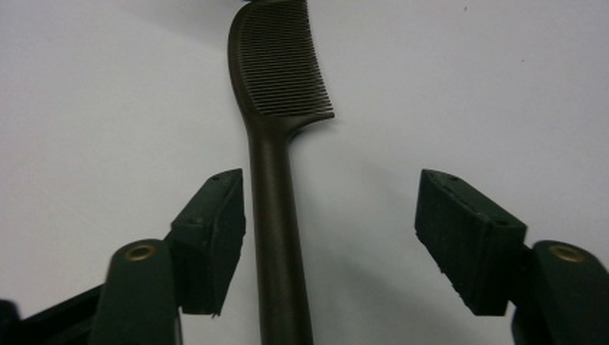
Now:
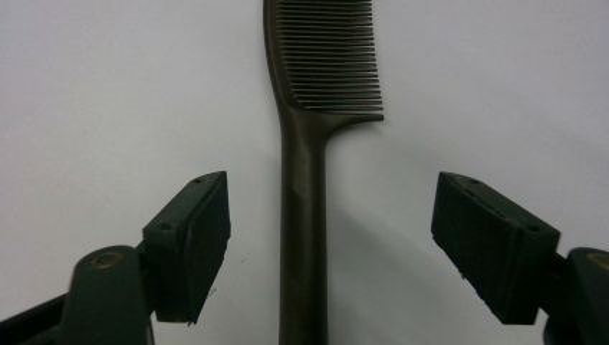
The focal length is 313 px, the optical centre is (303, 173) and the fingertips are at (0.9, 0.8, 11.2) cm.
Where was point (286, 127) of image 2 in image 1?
[251, 131]
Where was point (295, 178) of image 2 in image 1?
[264, 181]
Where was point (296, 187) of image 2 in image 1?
[265, 189]
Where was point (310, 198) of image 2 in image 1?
[279, 199]
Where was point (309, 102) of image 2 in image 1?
[269, 110]
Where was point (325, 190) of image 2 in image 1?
[292, 190]
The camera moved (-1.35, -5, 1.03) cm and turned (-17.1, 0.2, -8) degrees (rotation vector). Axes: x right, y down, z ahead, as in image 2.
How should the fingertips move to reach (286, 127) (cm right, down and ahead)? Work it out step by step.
Match in image 1: (251, 131)
Lens distortion: small
With the camera's turn undone = (251, 131) rotated by (17.1, -0.2, 8) degrees = (259, 21)
Disparity in y = 21 - 127 = -106 px
Pixels from centre = 21 - 173 = -152 px
Depth = (focal length · move down - pixels from centre · move ahead) / disparity = (313 · (-5) - (-152) · 1.03) / (-106) = (-1565 - (-156.56)) / (-106) = -1408.44 / (-106) = 13.3 cm
Right of the camera = (x - centre x) · depth / focal length = (286 - 303) · 13.3 / 313 = -0.7 cm
Down from the camera = (y - centre y) · depth / focal length = (127 - 173) · 13.3 / 313 = -2.0 cm
Offset = (right, down, depth) - fingertips = (-0.7, -2.0, 13.3) - (0.9, 0.8, 11.2) = (-1.6, -2.8, 2.1) cm
Between the fingers? no
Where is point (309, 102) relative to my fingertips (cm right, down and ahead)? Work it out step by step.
Match in image 1: (269, 110)
Lens distortion: small
With the camera's turn undone = (269, 110) rotated by (17.1, -0.2, 8) degrees = (281, -2)
Disparity in y = -2 - 102 = -104 px
Pixels from centre = -2 - 173 = -175 px
Depth = (focal length · move down - pixels from centre · move ahead) / disparity = (313 · (-5) - (-175) · 1.03) / (-104) = (-1565 - (-180.25)) / (-104) = -1384.75 / (-104) = 13.3 cm
Right of the camera = (x - centre x) · depth / focal length = (309 - 303) · 13.3 / 313 = 0.3 cm
Down from the camera = (y - centre y) · depth / focal length = (102 - 173) · 13.3 / 313 = -3.0 cm
Offset = (right, down, depth) - fingertips = (0.3, -3.0, 13.3) - (0.9, 0.8, 11.2) = (-0.6, -3.8, 2.1) cm
Between the fingers? no
